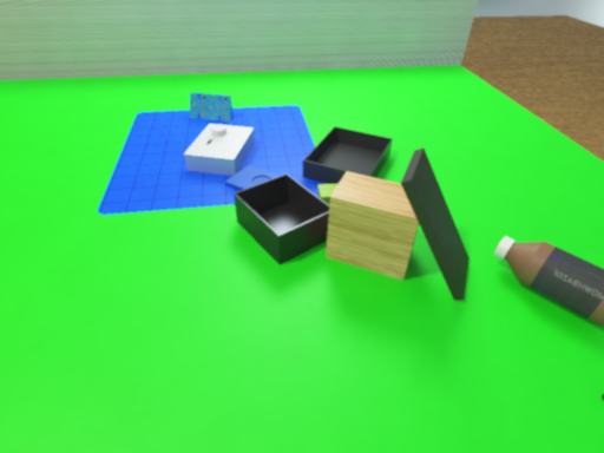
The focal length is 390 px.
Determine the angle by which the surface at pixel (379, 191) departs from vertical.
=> 90°
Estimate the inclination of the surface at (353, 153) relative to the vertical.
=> 90°
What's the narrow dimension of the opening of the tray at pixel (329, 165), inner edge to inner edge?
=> 11.7 centimetres
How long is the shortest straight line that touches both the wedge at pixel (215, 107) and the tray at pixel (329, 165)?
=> 24.5 centimetres
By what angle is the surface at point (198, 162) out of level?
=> 89°
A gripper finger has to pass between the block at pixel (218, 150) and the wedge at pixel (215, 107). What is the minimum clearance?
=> 9.0 centimetres
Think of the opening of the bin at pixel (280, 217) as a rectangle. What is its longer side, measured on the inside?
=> 11.4 centimetres
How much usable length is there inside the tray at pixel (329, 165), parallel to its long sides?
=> 15.0 centimetres
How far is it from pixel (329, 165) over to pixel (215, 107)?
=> 32.5 centimetres
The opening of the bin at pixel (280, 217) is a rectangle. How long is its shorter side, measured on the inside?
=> 9.2 centimetres
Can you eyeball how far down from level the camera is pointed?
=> 40°
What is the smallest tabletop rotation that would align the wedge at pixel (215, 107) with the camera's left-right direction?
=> 10°
